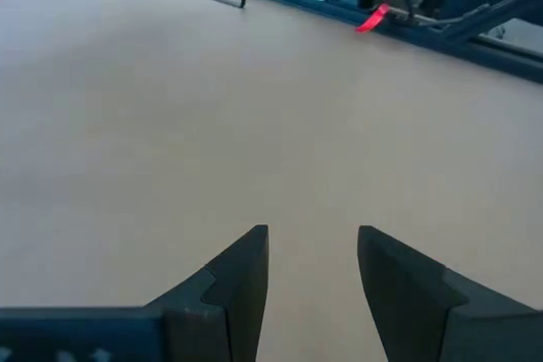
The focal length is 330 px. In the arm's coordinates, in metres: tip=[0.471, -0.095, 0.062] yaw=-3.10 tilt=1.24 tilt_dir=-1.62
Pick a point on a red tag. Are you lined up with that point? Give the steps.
Red tag: pixel (374, 20)
Spot straight below the gripper: (281, 315)
Gap right in the picture: about 0.105 m
Gap up in the picture: about 0.374 m
Picture right, in the arm's axes = (cos(yaw), sin(yaw)) = (cos(-3.10), sin(-3.10)) = (-0.999, -0.042)
Picture up, in the arm's axes = (-sin(yaw), cos(yaw)) = (0.042, -0.999)
Move = gap right * picture right + gap up * picture up = 0.105 * (-0.999, -0.042) + 0.374 * (0.042, -0.999) = (-0.089, -0.378) m
Target = tip + move = (0.471, -0.095) + (-0.089, -0.378) = (0.382, -0.473) m
Distance to move = sqrt((-0.089)^2 + (-0.378)^2) = 0.388 m
Lined up (within 0.02 m)? 0.388 >= 0.02, so no
